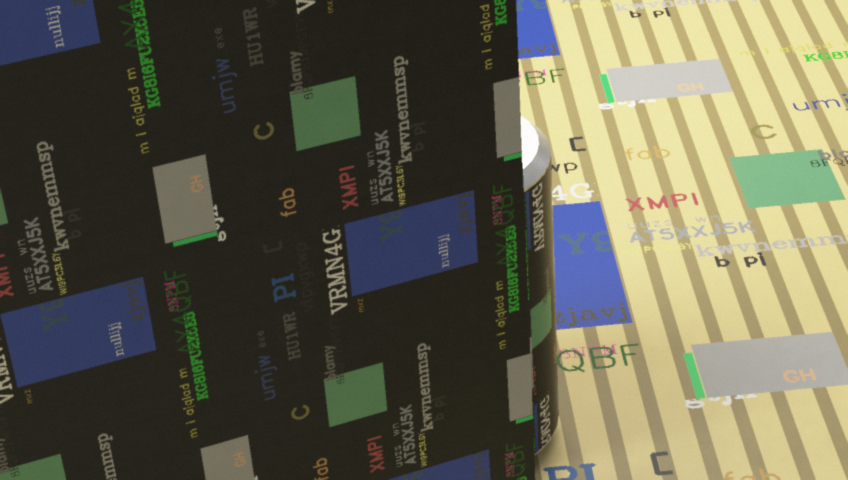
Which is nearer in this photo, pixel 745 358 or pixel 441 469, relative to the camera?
pixel 441 469

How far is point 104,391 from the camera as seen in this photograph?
51.9 centimetres

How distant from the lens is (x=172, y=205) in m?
0.496

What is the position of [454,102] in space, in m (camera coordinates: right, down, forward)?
(0.008, -0.037, 0.511)

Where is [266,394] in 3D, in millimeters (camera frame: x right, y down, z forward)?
(-45, 44, 540)

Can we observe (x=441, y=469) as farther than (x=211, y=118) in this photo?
Yes

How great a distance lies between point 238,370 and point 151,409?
0.027 metres

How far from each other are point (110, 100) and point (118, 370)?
3.29 inches

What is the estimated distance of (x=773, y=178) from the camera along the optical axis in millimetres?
823

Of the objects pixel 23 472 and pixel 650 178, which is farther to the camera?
pixel 650 178

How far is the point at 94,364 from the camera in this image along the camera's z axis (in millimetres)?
513

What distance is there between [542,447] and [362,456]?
0.129 metres

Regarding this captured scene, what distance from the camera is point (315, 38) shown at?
485mm

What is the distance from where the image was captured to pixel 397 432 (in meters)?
0.566

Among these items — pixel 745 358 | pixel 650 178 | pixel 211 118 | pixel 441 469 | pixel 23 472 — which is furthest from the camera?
pixel 650 178

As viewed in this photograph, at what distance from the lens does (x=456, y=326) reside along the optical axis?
55.2cm

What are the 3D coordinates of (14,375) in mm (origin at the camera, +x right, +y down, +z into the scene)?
(-110, 36, 506)

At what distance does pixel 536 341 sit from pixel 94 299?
0.195 metres

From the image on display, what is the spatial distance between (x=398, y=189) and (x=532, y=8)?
466 mm

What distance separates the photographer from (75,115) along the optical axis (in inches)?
18.58

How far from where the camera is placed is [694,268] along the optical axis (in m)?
0.771

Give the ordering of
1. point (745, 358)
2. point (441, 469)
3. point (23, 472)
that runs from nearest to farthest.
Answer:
point (23, 472) < point (441, 469) < point (745, 358)

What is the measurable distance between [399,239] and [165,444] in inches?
3.51
